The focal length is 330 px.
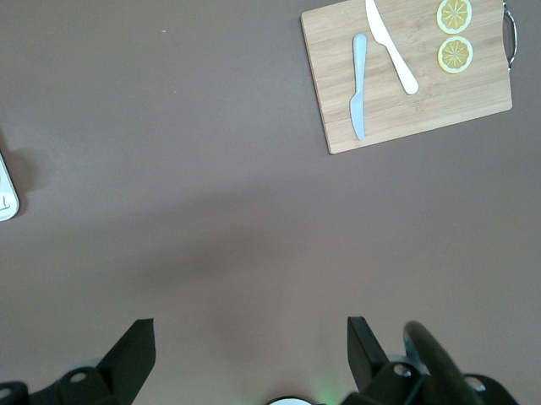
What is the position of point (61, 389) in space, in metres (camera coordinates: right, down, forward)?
(-0.064, 0.057, 0.099)

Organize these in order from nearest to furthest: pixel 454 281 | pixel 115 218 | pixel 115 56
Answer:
pixel 115 56, pixel 115 218, pixel 454 281

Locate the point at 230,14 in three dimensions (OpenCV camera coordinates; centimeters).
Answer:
(-7.1, -31.9, 54.7)

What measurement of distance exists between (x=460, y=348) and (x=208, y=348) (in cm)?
52.4

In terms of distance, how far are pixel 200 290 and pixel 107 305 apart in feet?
0.61

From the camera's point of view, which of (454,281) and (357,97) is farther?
(454,281)

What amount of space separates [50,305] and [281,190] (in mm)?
509

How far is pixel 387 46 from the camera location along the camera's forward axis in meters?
0.55

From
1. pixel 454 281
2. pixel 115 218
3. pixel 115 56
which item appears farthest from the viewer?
pixel 454 281

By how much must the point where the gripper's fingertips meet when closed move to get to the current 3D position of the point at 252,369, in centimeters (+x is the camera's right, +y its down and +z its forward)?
(-3.1, 28.7, 51.3)

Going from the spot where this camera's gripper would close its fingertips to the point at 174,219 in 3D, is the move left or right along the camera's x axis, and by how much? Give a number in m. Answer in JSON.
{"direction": "left", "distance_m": 0.172}

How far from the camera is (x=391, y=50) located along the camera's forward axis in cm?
55.3

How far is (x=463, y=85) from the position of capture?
57.0cm

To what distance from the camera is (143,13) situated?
54.4 centimetres

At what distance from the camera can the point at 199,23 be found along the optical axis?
0.55 m

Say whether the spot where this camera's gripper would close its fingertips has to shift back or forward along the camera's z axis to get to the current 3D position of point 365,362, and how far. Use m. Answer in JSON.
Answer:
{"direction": "back", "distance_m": 0.045}

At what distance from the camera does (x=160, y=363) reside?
0.67 metres

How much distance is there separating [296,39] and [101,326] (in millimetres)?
659

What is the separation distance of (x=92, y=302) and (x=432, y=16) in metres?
0.81

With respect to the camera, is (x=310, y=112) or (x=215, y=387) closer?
(x=310, y=112)

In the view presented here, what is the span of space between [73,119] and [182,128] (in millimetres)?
191

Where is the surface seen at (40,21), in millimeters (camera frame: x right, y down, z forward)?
(-388, -305, 542)

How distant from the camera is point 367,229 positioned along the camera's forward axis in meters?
0.62

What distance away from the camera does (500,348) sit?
0.68m

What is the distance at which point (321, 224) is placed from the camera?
0.62 meters

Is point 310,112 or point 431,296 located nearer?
point 310,112

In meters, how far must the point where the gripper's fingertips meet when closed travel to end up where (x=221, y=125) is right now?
0.47
